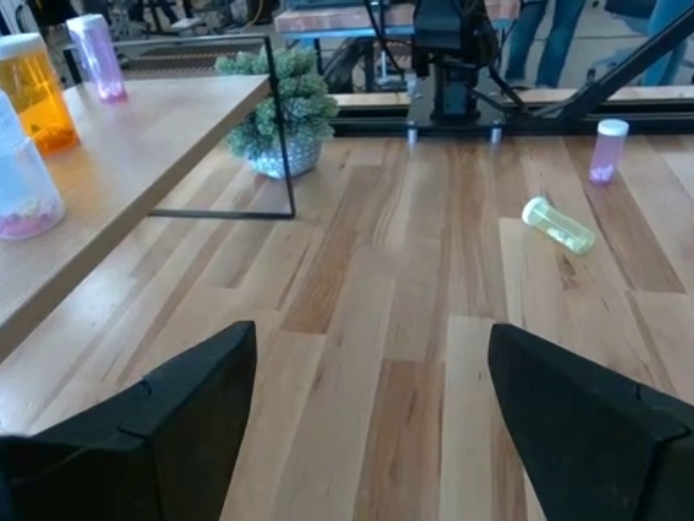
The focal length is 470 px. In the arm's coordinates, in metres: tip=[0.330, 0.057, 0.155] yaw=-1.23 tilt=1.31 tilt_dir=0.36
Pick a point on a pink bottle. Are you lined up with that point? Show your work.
Pink bottle: at (93, 54)
Going straight down, the gripper lands: below the picture
Offset right in the picture ≈ -0.204 m
Offset up in the picture ≈ 0.317 m
Picture right, in the arm's axes = (cos(yaw), sin(yaw)) = (cos(-1.23), sin(-1.23)) = (0.334, -0.942)
Picture up, in the arm's axes = (-sin(yaw), cos(yaw)) = (0.942, 0.334)
Move = offset right × picture right + offset up × picture up = -0.204 × (0.334, -0.942) + 0.317 × (0.942, 0.334) = (0.230, 0.298) m
Target = tip + move = (0.330, 0.057) + (0.230, 0.298) = (0.560, 0.355) m
Distance to move = √(0.230² + 0.298²) = 0.376 m
Lined up (within 0.02 m)? 0.376 ≥ 0.02, so no
